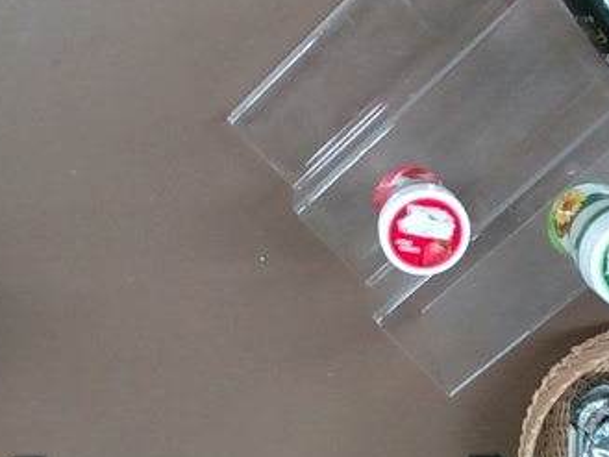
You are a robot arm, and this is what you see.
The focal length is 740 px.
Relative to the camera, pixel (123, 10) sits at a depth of 55 cm.
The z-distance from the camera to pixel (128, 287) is 62 cm.
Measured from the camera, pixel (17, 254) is 62 cm away.
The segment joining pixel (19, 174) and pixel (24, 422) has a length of 23 cm.
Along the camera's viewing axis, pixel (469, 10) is 55 cm out.
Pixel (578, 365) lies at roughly 60 cm from the camera.
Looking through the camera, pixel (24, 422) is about 66 cm away.
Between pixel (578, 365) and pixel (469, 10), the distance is 30 cm.
